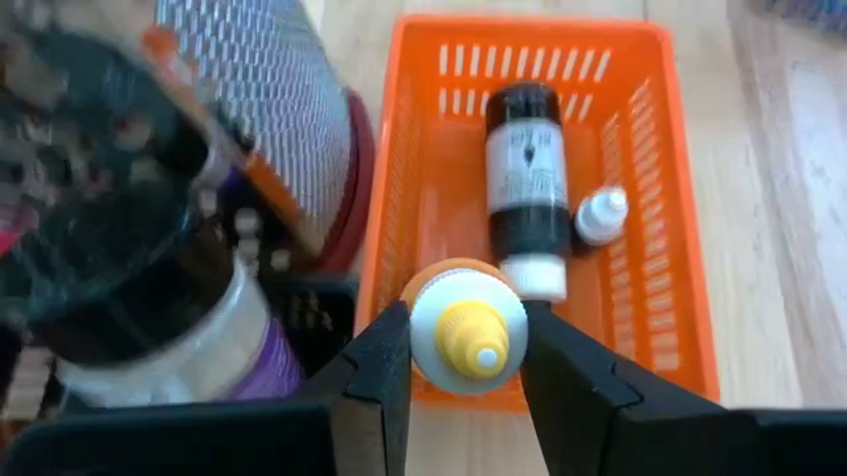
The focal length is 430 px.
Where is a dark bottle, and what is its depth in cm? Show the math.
Pixel: (524, 143)
Edges: (487, 196), (566, 190)
Size in pixels = √((566 - 487)² + (196 - 190)²) = 79 px
True size ≈ 3.2 cm
Depth = focal length · true size / size in pixels = 430 · 3.2 / 79 = 17.4 cm
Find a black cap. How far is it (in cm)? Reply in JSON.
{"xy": [115, 277], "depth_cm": 8.5}
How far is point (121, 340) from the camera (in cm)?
8.8
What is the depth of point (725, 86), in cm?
23.0
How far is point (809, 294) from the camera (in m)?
0.192
